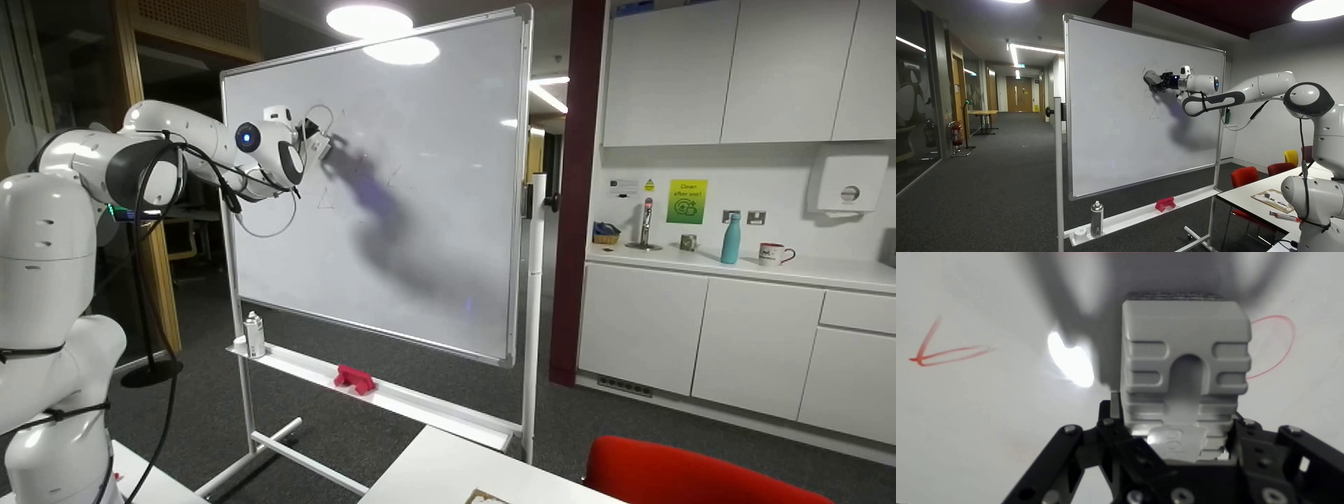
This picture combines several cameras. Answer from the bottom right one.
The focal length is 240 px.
From this vantage point, how far off is the spot at (1226, 483)? Reply in plain English.
From where the picture was taken, the spot at (1226, 483) is about 8.5 cm away.
I want to know how far the spot at (975, 330) is from the camera. Reply in plain English.
The camera is separated from the spot at (975, 330) by 14.3 cm.
In this picture, how far from the camera is the spot at (980, 369)? Reply in plain English.
Looking through the camera, the spot at (980, 369) is about 15.9 cm away.
Find the real distance, not the image one, between the spot at (1275, 470) and the spot at (1226, 483). Reply in plain English.
The straight-line distance between the spot at (1275, 470) and the spot at (1226, 483) is 1.7 cm.
Out of the grey whiteboard eraser at (1186, 329) and the spot at (1224, 292), which one is the farther away? Reply in plain English.
Of the grey whiteboard eraser at (1186, 329) and the spot at (1224, 292), the one farther from the camera is the spot at (1224, 292).
What distance is there between the grey whiteboard eraser at (1186, 329) and the spot at (1262, 482)? Reply in plain English.
Measured point to point, the grey whiteboard eraser at (1186, 329) and the spot at (1262, 482) are 6.5 cm apart.
camera to the spot at (1275, 470) distance pls
Reply in plain English.
The estimated depth of the spot at (1275, 470) from the camera is 8.3 cm.
